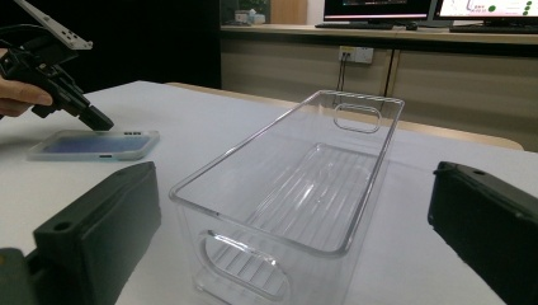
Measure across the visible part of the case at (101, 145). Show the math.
Real size ≈ 15.8 cm
Opposite edges: (36, 145), (155, 145)
Size in the image = 155 − 36 = 119 px
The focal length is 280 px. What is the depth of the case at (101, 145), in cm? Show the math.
Distance from the camera = focal length × real size ÷ size in the image = 280 × 15.8 ÷ 119 = 37.2 cm
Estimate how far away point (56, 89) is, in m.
0.349
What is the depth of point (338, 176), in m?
0.301
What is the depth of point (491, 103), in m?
1.261
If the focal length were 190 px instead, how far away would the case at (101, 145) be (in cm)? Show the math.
Distance from the camera = focal length × real size ÷ size in the image = 190 × 15.8 ÷ 119 = 25.2 cm
